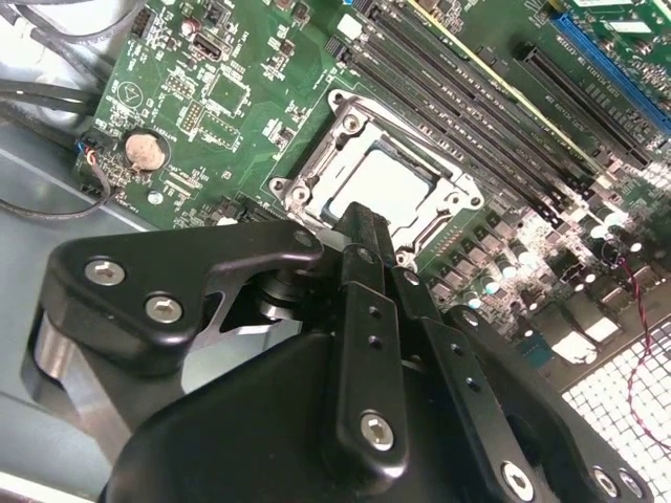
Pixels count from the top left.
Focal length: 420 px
does the spot at pixel (x=77, y=109) sit closer to the lens than the spot at pixel (x=51, y=386) does
Write 1 for yes and 0 for no. 0
how much further back is the spot at pixel (x=576, y=305) compared to the spot at pixel (x=351, y=399)
Report lengths in millimetres. Roughly is fine. Answer in a sentence. The difference in camera distance, the spot at pixel (x=576, y=305) minus the spot at pixel (x=351, y=399), is 193 millimetres.
How far away from the viewer does the spot at pixel (x=470, y=123) sit, in millimetres? Roughly is fine. Answer in a sentence. The depth of the spot at pixel (x=470, y=123) is 208 millimetres.
What's the distance from my viewpoint to the spot at pixel (x=390, y=116), in millimetres? Roughly is fine. Answer in a sentence. The spot at pixel (x=390, y=116) lies at roughly 211 millimetres from the camera.
What is the distance between the camera and the spot at pixel (x=445, y=181), in millimetres? Roughly is fine. Answer in a sentence. The camera's distance to the spot at pixel (x=445, y=181) comes out to 222 millimetres.
In the actual world, the spot at pixel (x=51, y=386) is how far from the spot at pixel (x=351, y=399), in millimetres? Roughly is fine. Answer in a sentence. Measured in 3D, the distance from the spot at pixel (x=51, y=386) to the spot at pixel (x=351, y=399) is 57 millimetres.
